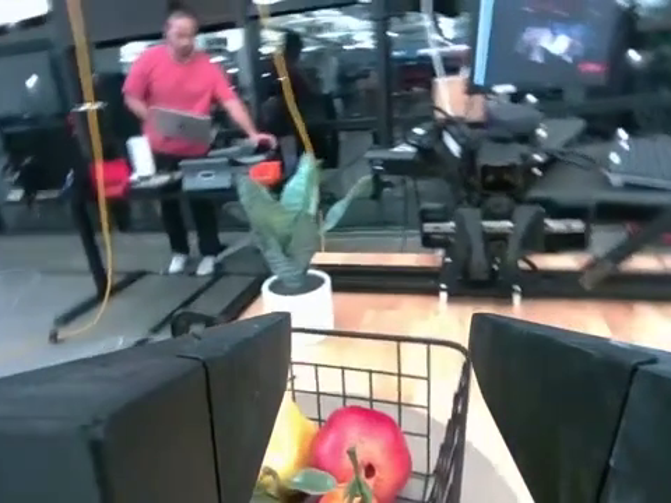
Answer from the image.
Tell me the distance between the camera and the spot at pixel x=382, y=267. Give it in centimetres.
80.5 centimetres.
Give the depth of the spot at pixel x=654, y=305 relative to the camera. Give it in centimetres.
62.5 centimetres.
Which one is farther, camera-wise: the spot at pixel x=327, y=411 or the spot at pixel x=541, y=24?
The spot at pixel x=541, y=24.
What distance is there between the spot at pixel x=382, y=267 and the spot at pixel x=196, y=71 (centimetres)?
196.3 centimetres.
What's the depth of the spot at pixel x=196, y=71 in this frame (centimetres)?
232.8 centimetres.
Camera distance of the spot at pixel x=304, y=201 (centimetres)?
58.2 centimetres.
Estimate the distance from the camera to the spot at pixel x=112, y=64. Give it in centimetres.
260.7 centimetres.
